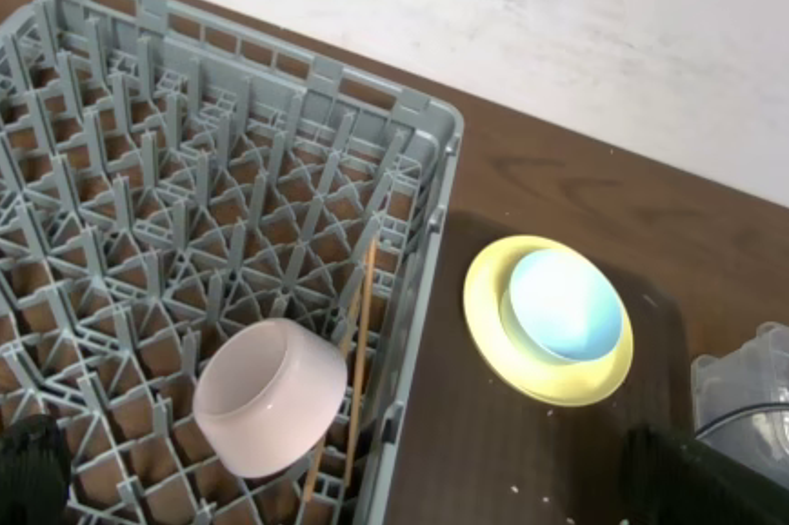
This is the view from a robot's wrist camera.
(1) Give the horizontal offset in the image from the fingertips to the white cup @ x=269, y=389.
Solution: left 4.4 centimeters
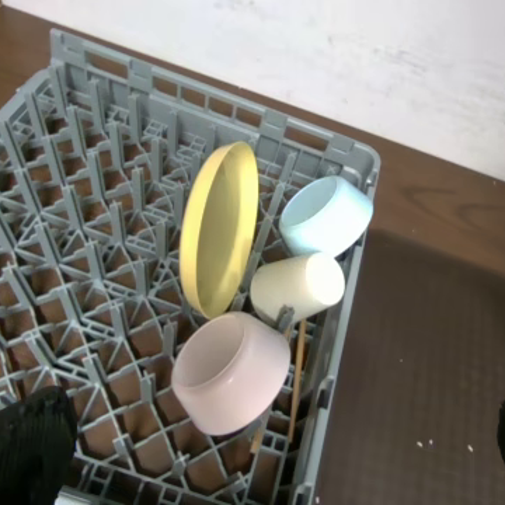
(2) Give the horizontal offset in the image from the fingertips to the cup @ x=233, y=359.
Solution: left 4.1 centimeters
